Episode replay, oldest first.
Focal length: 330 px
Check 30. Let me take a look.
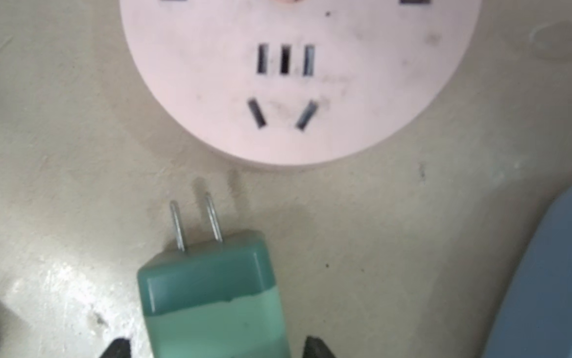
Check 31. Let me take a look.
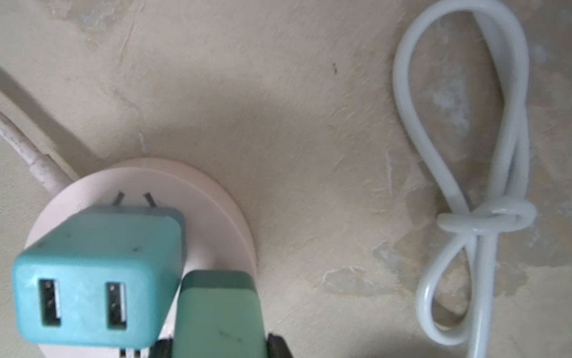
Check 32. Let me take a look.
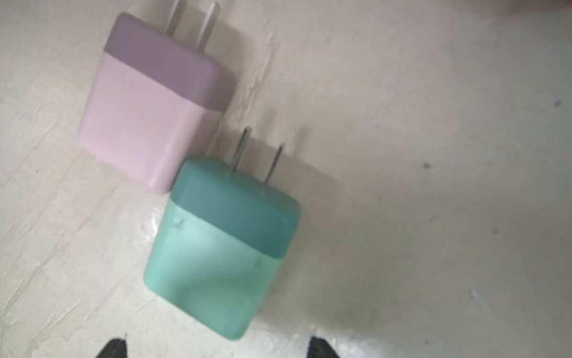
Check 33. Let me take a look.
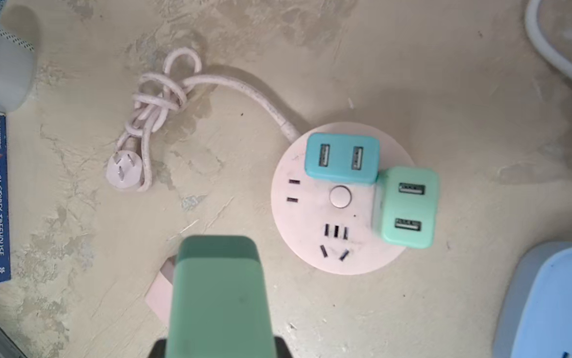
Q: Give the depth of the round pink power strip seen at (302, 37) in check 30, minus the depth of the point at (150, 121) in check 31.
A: -5 cm
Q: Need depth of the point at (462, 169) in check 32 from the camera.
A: 12 cm
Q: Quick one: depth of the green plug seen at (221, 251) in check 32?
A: 10 cm
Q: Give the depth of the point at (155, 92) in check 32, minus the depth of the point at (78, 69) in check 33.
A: -24 cm
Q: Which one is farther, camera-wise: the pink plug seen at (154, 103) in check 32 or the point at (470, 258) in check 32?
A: The point at (470, 258) in check 32
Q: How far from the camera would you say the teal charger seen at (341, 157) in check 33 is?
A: 20 cm
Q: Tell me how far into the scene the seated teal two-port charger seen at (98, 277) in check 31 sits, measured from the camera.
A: 8 cm
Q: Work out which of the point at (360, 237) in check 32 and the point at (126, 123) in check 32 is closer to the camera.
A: The point at (126, 123) in check 32
